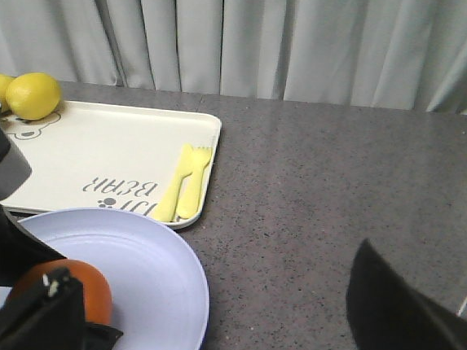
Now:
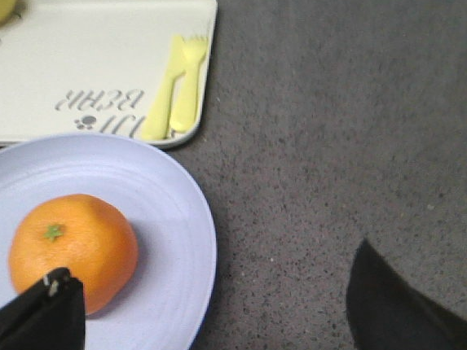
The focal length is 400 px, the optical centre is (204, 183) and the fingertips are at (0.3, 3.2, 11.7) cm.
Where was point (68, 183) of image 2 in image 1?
[88, 248]
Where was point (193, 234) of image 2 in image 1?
[190, 298]
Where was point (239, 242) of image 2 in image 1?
[225, 311]
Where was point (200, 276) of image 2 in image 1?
[193, 331]
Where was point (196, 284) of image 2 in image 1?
[188, 337]
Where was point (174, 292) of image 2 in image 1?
[170, 344]
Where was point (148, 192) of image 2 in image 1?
[155, 262]
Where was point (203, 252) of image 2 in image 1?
[197, 313]
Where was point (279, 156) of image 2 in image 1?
[263, 247]
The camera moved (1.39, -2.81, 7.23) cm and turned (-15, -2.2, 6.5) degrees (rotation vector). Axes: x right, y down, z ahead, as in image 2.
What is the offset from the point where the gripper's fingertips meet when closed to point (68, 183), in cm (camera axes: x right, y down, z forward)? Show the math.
In image 1: (88, 248)
Lens distortion: small
Without the rotation = (88, 248) rotated by (15, 2.2, -6.5) degrees = (108, 154)
Parallax in x = 108 - 68 = 40 px
Pixels from centre = 108 - 204 = -96 px
Depth = (focal length * move right - pixels from centre * move ahead) / parallax = (400 * 1.39 - (-96) * 7.23) / 40 = (556 - (-694.08)) / 40 = 1250.08 / 40 = 31.3 cm
Right of the camera = (x - centre x) * depth / focal length = (68 - 204) * 31.3 / 400 = -10.6 cm
Down from the camera = (y - centre y) * depth / focal length = (183 - 183) * 31.3 / 400 = 0.0 cm
From the fingertips = (right, down, depth) - fingertips = (-10.6, 0.0, 31.3) - (0.3, 3.2, 11.7) = (-10.9, -3.2, 19.6) cm
Between the fingers? no
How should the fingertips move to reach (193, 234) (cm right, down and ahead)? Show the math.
In image 1: (190, 298)
Lens distortion: small
Without the rotation = (190, 298) rotated by (15, 2.2, -6.5) degrees = (212, 190)
Parallax in y = 190 - 234 = -44 px
Pixels from centre = 190 - 183 = 7 px
Depth = (focal length * move down - pixels from centre * move ahead) / parallax = (400 * (-2.81) - 7 * 7.23) / (-44) = (-1124 - 50.61) / (-44) = -1174.61 / (-44) = 26.7 cm
Right of the camera = (x - centre x) * depth / focal length = (193 - 204) * 26.7 / 400 = -0.7 cm
Down from the camera = (y - centre y) * depth / focal length = (234 - 183) * 26.7 / 400 = 3.4 cm
From the fingertips = (right, down, depth) - fingertips = (-0.7, 3.4, 26.7) - (0.3, 3.2, 11.7) = (-1.0, 0.2, 15.0) cm
Between the fingers? no
